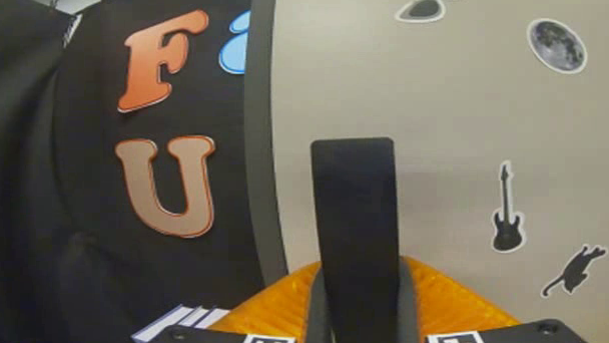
Comparing the point at column 366, row 222 with the point at column 206, row 249, the object at greater depth is the point at column 206, row 249.
From the viewpoint of this photo, the point at column 180, row 295 is 794 mm away.
The vector from the point at column 206, row 249 to the point at column 180, row 295 has a length of 202 mm.
Judging by eye, the point at column 230, row 12 is 718 mm from the camera.
The picture puts the point at column 111, row 175 at a depth of 802 mm.
From the viewpoint of this photo, the point at column 201, row 82 is 727 mm away.
